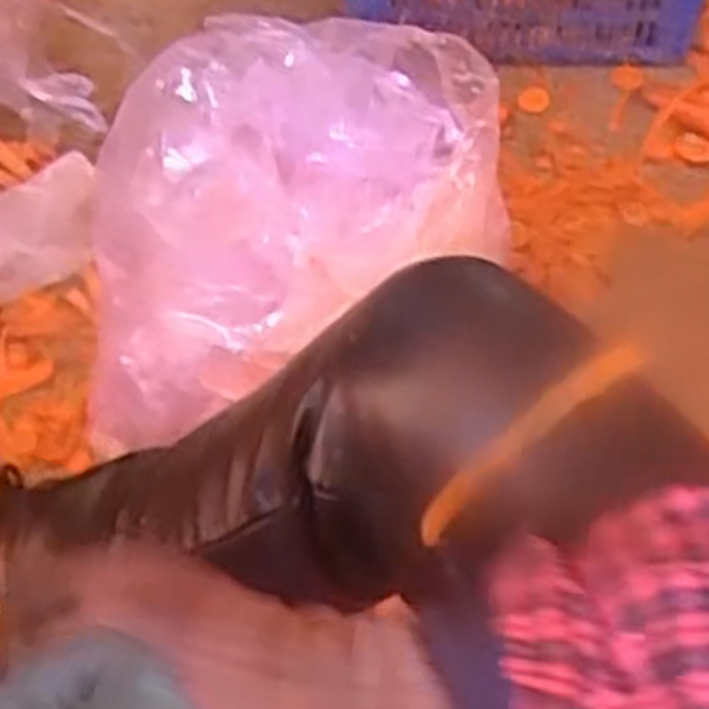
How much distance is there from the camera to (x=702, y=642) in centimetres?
33.4

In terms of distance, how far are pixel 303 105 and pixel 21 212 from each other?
34.2 centimetres

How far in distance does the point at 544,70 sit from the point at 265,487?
73.7 cm

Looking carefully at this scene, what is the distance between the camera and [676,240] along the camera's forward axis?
1.062 m

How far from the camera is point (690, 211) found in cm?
107.5

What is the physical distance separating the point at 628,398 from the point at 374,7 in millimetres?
793

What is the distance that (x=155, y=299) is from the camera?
744 mm

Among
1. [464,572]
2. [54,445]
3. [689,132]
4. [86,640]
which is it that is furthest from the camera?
[689,132]

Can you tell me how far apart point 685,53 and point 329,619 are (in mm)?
974

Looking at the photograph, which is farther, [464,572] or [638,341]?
[638,341]

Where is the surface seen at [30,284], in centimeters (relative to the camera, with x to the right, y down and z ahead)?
(-25.6, -5.9, 103.5)

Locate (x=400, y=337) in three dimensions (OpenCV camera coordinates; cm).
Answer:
(2.0, -0.7, 51.7)

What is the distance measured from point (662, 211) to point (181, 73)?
519 millimetres

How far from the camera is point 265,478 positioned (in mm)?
577

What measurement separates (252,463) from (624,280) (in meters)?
0.551

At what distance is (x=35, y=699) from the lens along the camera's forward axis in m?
0.345

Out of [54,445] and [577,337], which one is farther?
[54,445]

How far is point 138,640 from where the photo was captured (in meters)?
0.343

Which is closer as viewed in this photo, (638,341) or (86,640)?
(86,640)

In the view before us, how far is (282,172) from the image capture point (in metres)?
0.799

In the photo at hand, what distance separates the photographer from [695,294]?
1.034 metres

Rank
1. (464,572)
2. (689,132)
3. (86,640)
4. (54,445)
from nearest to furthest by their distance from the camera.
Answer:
(86,640) < (464,572) < (54,445) < (689,132)

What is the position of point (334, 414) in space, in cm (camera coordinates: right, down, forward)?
(-0.7, 2.4, 52.0)
